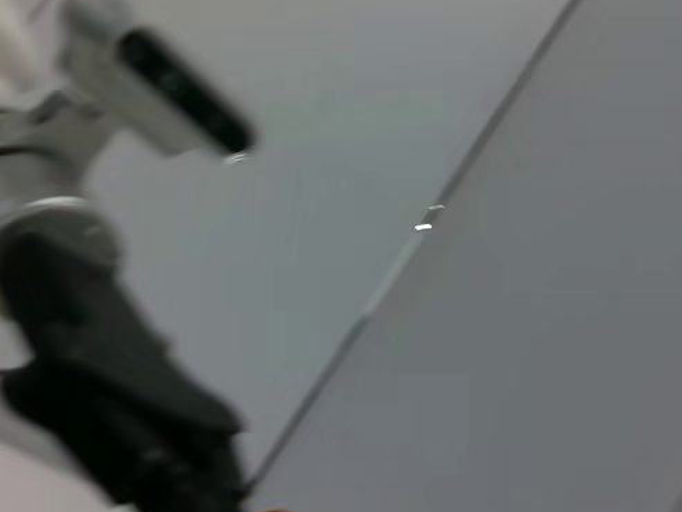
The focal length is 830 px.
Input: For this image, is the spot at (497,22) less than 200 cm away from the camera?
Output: Yep.
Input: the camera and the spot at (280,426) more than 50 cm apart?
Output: Yep.
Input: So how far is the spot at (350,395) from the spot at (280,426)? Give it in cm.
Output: 9.3 cm.
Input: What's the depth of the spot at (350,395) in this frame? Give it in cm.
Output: 83.6 cm.
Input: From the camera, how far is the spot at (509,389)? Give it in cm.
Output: 70.7 cm.
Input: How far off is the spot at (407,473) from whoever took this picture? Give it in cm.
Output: 73.6 cm.
